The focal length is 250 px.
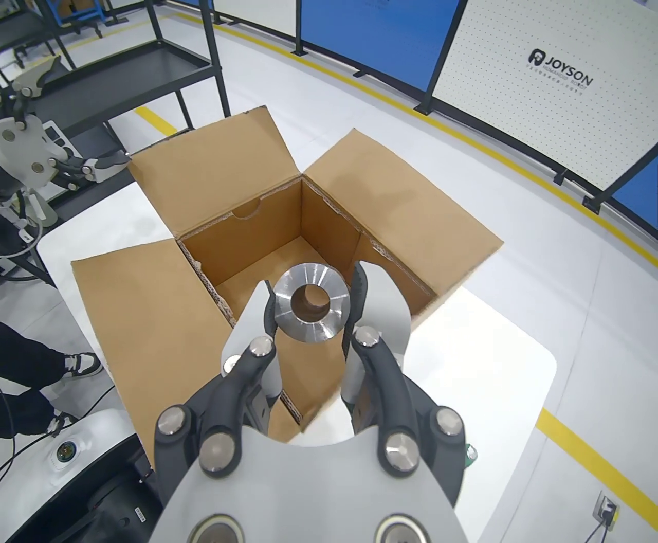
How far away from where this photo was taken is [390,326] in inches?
3.66

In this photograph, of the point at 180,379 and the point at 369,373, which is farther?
the point at 180,379

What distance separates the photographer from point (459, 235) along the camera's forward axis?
342mm

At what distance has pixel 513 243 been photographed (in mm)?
1432

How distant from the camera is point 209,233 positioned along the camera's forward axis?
382mm

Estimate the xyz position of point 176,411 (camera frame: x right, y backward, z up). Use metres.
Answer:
(-0.043, -0.074, -0.040)

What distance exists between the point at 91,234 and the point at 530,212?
7.176ft

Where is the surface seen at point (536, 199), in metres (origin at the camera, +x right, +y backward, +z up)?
(1.486, -1.634, 0.540)

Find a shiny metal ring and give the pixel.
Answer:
(312, 302)

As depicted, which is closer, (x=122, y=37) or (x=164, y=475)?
(x=164, y=475)

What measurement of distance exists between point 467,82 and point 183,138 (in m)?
2.28

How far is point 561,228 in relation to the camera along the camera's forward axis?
5.013 ft

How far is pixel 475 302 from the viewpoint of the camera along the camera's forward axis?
0.51m

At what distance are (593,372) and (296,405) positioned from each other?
5.037ft

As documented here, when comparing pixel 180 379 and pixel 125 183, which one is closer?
pixel 180 379

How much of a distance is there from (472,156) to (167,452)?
2.31m

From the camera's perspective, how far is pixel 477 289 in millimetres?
1261

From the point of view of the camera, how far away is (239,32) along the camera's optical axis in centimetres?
270.1

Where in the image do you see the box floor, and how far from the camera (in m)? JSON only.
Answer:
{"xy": [268, 273], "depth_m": 0.503}
